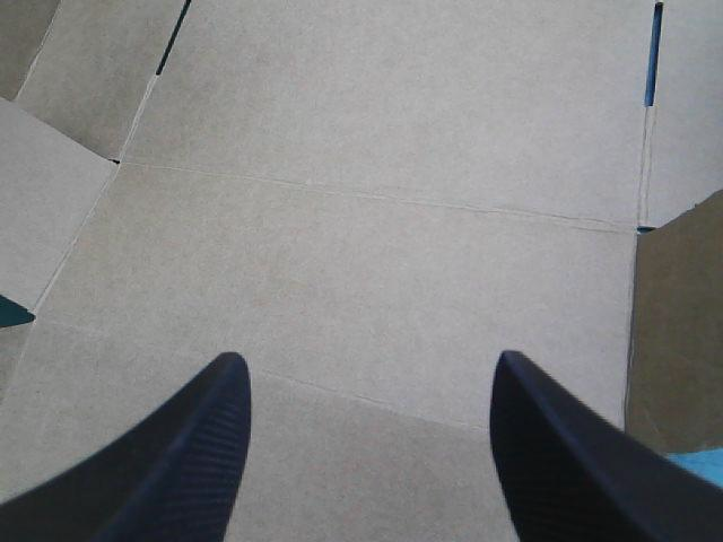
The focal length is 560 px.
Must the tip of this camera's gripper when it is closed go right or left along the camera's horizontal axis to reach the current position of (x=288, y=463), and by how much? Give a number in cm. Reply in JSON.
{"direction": "left", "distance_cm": 3.2}

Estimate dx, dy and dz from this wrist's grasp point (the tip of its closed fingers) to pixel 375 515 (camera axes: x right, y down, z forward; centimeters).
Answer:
(0.5, 7.7, 10.4)

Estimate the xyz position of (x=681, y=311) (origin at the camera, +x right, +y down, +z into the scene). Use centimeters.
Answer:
(11.7, 2.4, 20.5)

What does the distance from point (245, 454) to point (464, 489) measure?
135 mm

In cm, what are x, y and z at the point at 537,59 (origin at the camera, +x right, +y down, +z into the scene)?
(9.0, -9.5, 28.8)

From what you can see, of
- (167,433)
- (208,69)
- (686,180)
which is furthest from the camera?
(208,69)

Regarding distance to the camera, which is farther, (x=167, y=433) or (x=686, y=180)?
(x=686, y=180)

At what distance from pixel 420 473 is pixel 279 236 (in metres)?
0.129

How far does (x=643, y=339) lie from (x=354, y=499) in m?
0.133

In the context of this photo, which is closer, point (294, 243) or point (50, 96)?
point (294, 243)

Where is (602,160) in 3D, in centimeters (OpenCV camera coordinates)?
(11.2, -3.9, 26.1)

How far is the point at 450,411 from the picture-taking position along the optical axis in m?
0.234

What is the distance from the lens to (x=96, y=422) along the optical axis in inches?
10.52

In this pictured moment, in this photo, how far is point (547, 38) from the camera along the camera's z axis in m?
0.291

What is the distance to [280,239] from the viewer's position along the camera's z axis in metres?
0.280

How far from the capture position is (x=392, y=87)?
300mm

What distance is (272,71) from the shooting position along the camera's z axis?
32.2cm

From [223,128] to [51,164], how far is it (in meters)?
0.092

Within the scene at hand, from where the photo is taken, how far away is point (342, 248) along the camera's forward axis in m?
0.271

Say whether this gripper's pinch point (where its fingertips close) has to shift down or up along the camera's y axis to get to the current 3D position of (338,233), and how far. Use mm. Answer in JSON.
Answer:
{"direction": "up", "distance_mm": 38}

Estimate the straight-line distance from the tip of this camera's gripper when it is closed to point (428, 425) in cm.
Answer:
12.3

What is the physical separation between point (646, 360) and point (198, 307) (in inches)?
7.89

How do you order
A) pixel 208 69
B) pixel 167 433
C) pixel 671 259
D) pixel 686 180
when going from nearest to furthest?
pixel 167 433, pixel 671 259, pixel 686 180, pixel 208 69

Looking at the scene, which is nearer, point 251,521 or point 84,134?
point 251,521

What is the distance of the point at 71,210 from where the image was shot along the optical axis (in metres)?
0.310

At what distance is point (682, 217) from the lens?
21.9 cm

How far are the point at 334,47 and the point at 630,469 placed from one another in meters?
0.286
